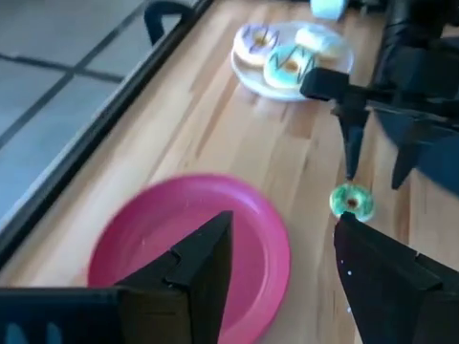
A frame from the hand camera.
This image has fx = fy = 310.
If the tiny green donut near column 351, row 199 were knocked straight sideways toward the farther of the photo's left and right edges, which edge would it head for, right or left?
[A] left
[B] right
[A] left
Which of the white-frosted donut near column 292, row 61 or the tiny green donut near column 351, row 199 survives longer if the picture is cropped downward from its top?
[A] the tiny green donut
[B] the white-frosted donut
[A] the tiny green donut
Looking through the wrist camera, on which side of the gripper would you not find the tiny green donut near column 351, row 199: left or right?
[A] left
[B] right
[A] left
